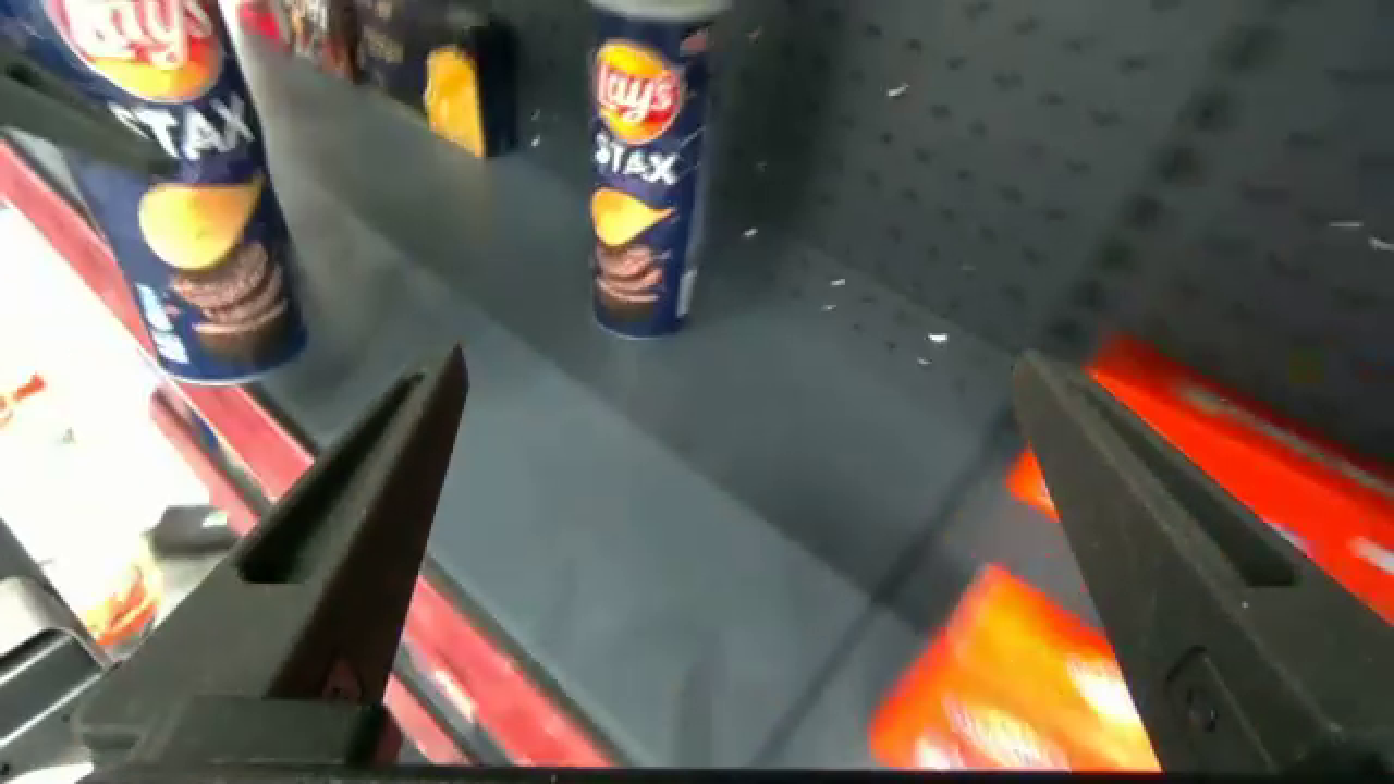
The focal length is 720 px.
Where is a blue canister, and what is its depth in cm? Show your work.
Pixel: (190, 227)
Edges: (90, 207), (260, 129)
Size in pixels = √((260 - 90)² + (207 - 129)²) = 187 px
Physical size ≈ 7.4 cm
Depth = focal length × physical size / size in pixels = 720 × 7.4 / 187 = 28.5 cm
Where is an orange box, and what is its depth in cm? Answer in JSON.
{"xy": [1009, 700], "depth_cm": 23.4}
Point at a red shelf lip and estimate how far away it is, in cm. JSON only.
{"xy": [545, 739], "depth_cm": 31.5}
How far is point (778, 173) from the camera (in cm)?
44.7
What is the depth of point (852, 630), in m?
0.340
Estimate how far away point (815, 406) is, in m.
0.430
